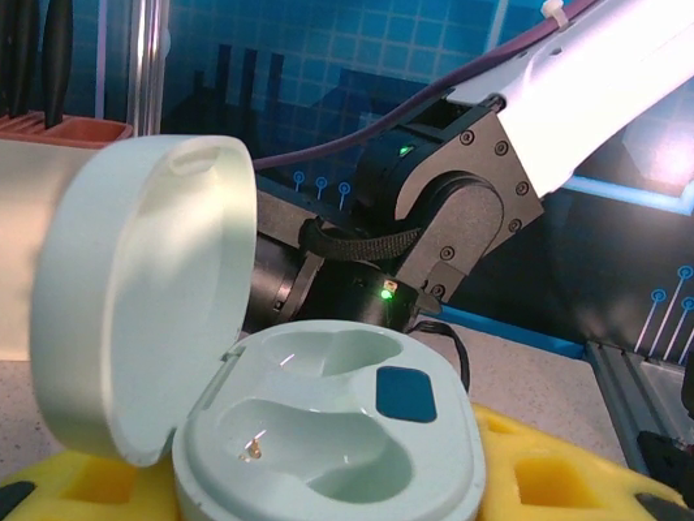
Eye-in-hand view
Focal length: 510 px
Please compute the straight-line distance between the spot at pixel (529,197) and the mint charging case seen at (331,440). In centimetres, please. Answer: About 19.0 centimetres.
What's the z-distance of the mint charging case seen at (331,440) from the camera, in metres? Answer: About 0.069 metres.
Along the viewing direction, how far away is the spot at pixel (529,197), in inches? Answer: About 9.1 inches.
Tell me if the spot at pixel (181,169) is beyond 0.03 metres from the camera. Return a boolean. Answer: True
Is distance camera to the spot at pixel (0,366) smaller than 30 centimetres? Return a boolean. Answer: False
